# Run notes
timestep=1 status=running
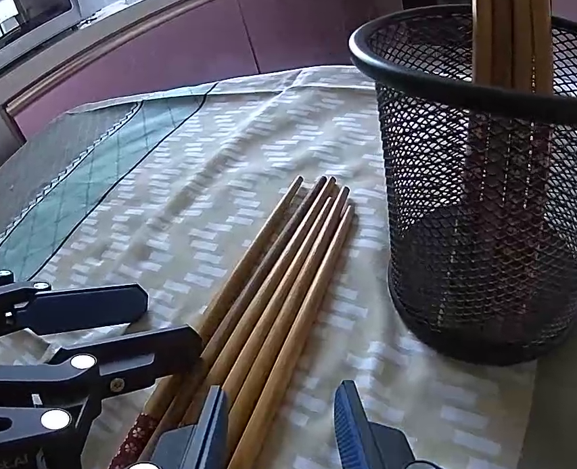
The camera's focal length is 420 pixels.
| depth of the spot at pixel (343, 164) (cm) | 23.3 |
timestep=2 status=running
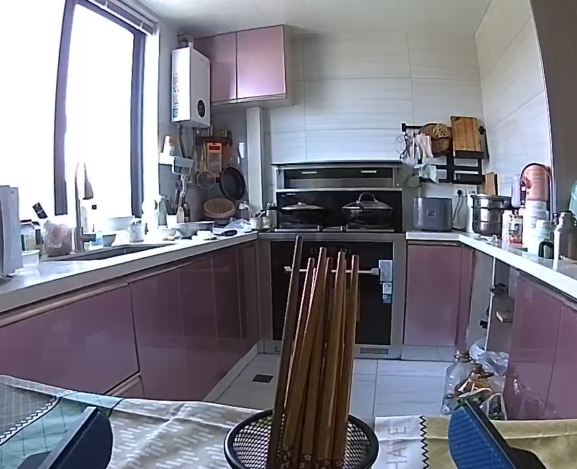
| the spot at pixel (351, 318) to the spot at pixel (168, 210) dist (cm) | 240.9 |
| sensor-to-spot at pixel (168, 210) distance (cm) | 254.3 |
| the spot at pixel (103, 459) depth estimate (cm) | 9.0 |
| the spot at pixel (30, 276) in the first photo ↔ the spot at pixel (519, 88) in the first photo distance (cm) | 27.7 |
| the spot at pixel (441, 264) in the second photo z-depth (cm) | 235.7 |
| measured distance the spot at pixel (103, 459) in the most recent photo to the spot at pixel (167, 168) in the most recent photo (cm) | 262.0 |
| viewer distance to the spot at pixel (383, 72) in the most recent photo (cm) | 290.0 |
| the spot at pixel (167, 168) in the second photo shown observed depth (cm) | 256.2 |
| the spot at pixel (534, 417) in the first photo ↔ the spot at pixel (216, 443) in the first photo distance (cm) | 10.1 |
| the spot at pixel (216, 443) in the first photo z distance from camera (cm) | 9.1 |
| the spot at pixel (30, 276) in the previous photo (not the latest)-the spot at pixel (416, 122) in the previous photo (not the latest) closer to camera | spot at pixel (416, 122) in the previous photo (not the latest) |
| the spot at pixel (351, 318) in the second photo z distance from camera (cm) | 28.1 |
